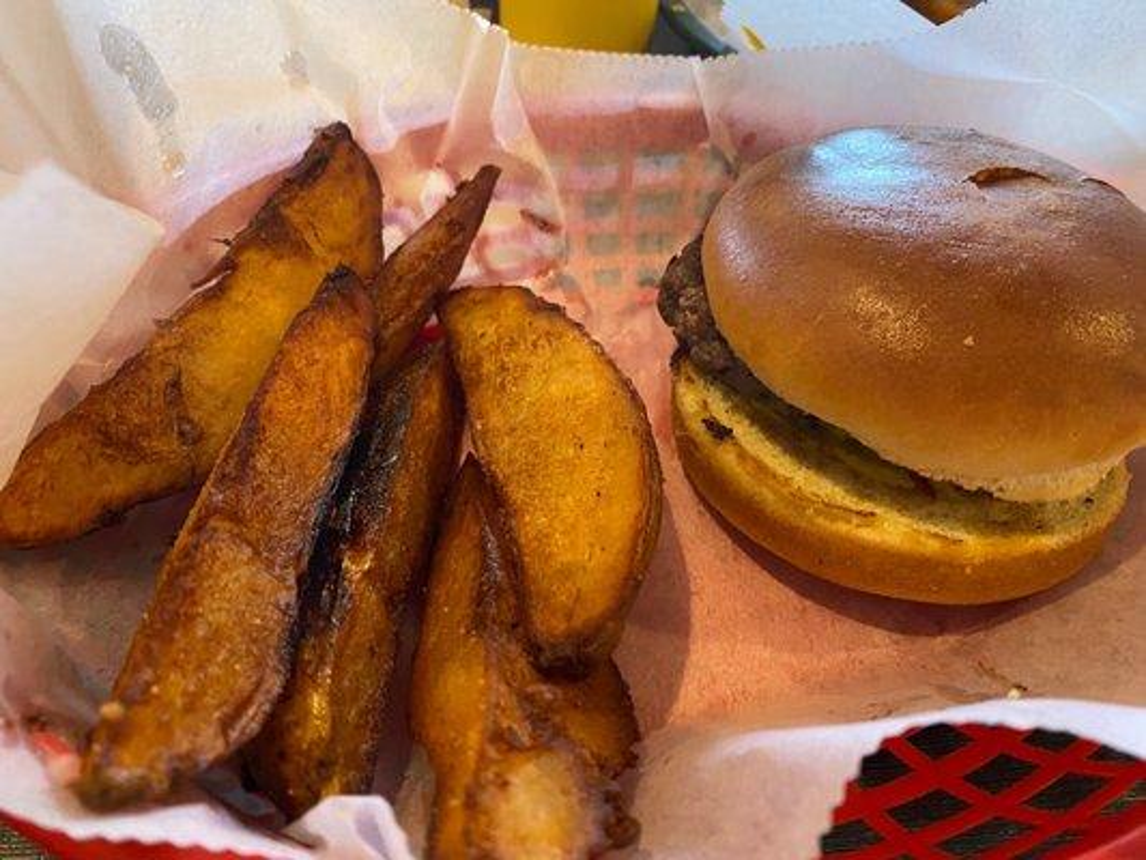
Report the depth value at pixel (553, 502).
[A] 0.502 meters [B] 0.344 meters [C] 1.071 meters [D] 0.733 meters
B
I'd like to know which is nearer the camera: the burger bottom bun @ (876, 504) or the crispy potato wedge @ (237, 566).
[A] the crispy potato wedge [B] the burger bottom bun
A
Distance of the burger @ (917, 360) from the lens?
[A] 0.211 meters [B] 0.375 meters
B
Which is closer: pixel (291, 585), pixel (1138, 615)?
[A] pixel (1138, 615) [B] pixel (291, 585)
B
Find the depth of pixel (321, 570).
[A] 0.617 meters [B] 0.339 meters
B
